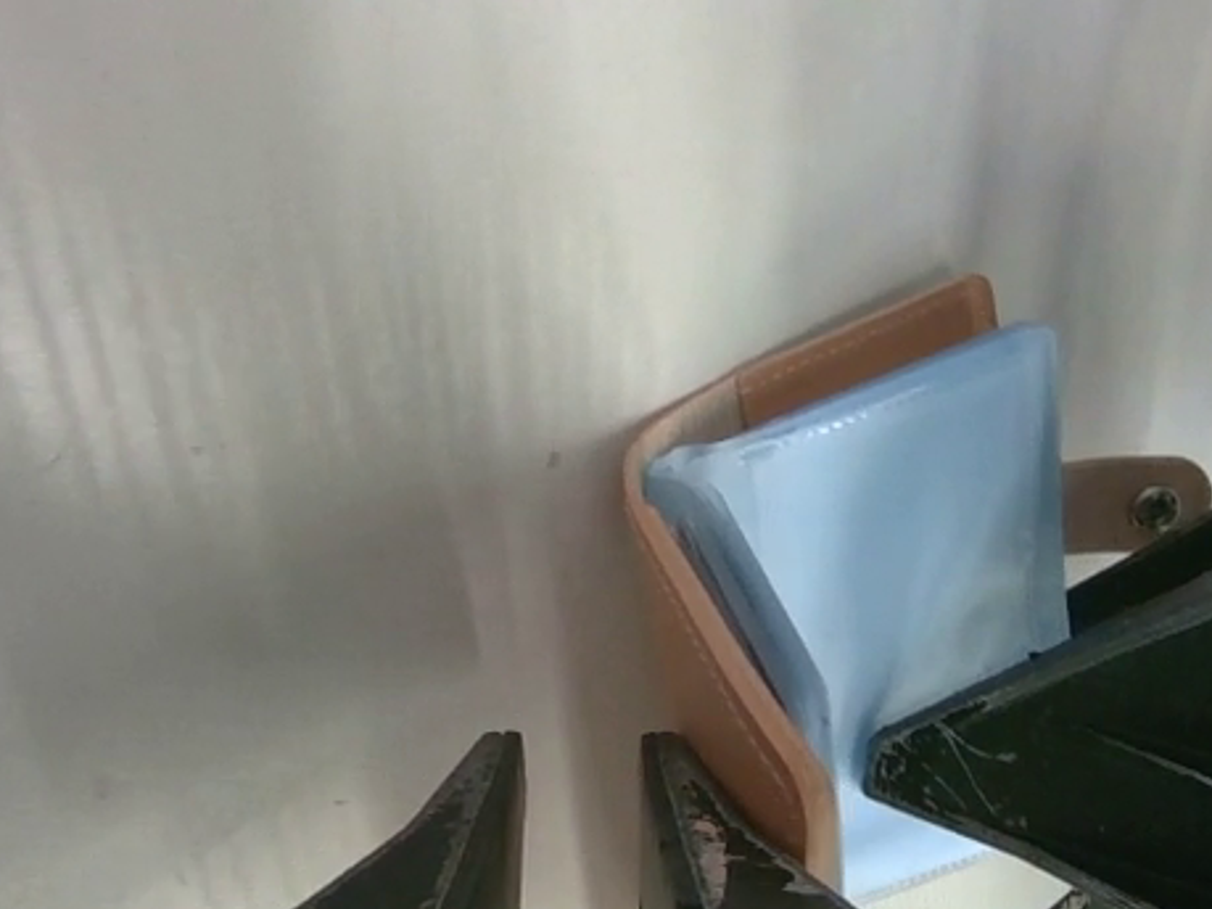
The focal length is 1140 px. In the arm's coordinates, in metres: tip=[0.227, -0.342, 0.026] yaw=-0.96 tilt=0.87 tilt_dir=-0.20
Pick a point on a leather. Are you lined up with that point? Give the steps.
Leather: pixel (735, 722)
Where the gripper would land, going straight down: (490, 710)
Offset right in the image ≈ 0.024 m
Offset up in the image ≈ -0.001 m
Image right, in the arm's axes = (cos(yaw), sin(yaw)) = (cos(-0.96), sin(-0.96)) = (0.574, -0.819)
Image up, in the arm's axes = (-sin(yaw), cos(yaw)) = (0.819, 0.574)
Move = offset right × image right + offset up × image up = 0.024 × (0.574, -0.819) + (-0.001) × (0.819, 0.574) = (0.013, -0.020) m
Goal = tip + move = (0.227, -0.342) + (0.013, -0.020) = (0.240, -0.362) m
Distance to move = √(0.013² + (-0.020)²) = 0.024 m
Lined up (within 0.02 m)? 0.024 ≥ 0.02, so no
